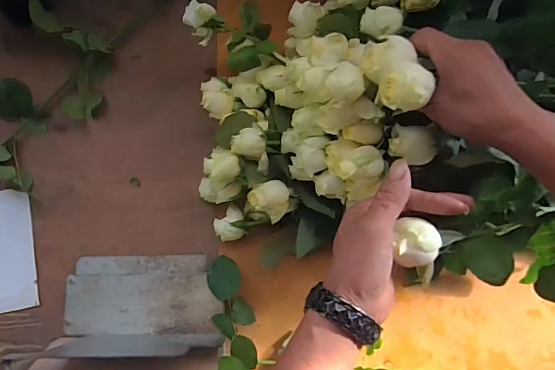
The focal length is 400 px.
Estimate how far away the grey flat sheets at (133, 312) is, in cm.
56.1
